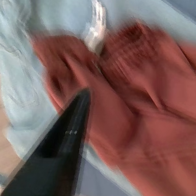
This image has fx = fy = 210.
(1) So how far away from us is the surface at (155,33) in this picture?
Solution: Somewhere near 11.0 inches.
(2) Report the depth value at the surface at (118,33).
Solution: Maybe 12.2 inches.
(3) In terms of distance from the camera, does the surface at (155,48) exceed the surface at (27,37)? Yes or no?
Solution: No
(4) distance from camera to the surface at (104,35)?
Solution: I'd say 12.9 inches.
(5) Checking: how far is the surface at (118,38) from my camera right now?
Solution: Somewhere near 12.1 inches.
